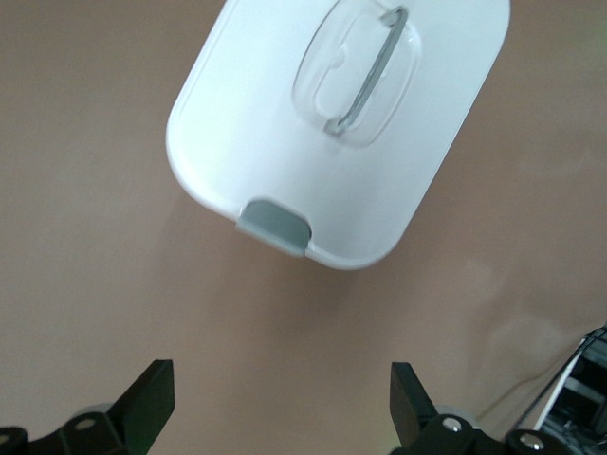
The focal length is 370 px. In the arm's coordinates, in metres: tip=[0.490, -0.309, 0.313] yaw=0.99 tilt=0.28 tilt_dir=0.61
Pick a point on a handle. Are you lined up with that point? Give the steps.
Handle: at (395, 19)
Spot straight below the gripper: (233, 237)
Offset right in the picture ~ 0.148 m
Offset up in the picture ~ 0.218 m
Picture right, in the arm's axes = (cos(yaw), sin(yaw)) = (cos(0.99), sin(0.99)) = (0.549, 0.836)
Picture up, in the arm's axes = (-sin(yaw), cos(yaw)) = (-0.836, 0.549)
Move = offset right * picture right + offset up * picture up = 0.148 * (0.549, 0.836) + 0.218 * (-0.836, 0.549) = (-0.101, 0.243) m
New position = tip + move = (0.490, -0.309) + (-0.101, 0.243) = (0.389, -0.066) m
Length of the move = sqrt((-0.101)**2 + 0.243**2) = 0.263 m
Lined up (within 0.02 m)? 0.263 >= 0.02, so no
